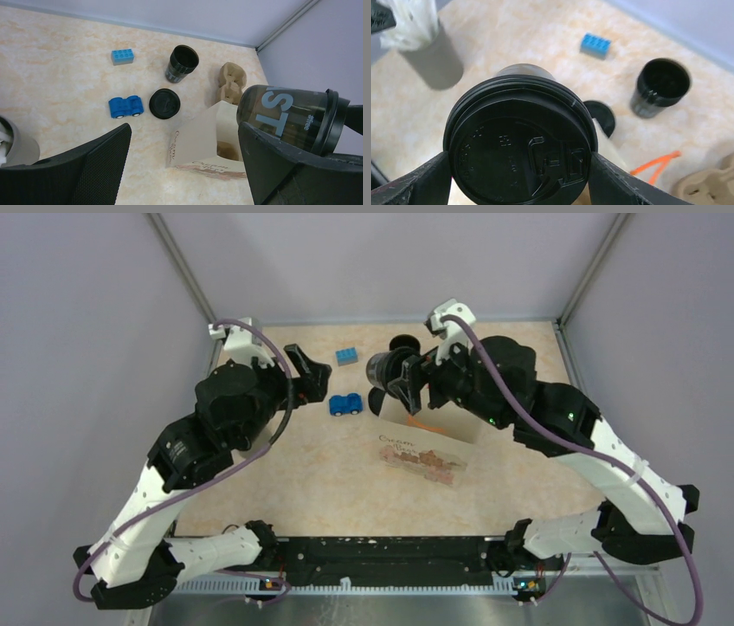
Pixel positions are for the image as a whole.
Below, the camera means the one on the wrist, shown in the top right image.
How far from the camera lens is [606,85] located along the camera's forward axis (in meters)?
0.640

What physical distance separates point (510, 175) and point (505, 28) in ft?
2.068

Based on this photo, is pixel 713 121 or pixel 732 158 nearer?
pixel 732 158

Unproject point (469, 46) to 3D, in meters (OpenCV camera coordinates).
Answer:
(-0.220, -0.146, 0.685)

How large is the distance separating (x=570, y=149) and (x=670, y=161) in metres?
0.498

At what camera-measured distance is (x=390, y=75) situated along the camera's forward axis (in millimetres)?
644

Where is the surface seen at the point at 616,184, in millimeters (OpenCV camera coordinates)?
(24, 31, 100)

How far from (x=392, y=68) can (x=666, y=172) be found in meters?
0.698

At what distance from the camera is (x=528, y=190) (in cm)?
14.4

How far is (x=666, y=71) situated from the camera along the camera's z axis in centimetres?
53.8

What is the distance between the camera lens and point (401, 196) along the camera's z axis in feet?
0.254

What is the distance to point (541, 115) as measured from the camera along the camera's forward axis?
0.130m

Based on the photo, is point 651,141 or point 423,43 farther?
point 651,141

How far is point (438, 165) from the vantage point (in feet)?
0.368

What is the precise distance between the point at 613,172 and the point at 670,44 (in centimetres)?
66.8

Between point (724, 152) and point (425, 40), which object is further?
point (724, 152)

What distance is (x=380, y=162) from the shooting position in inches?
21.44
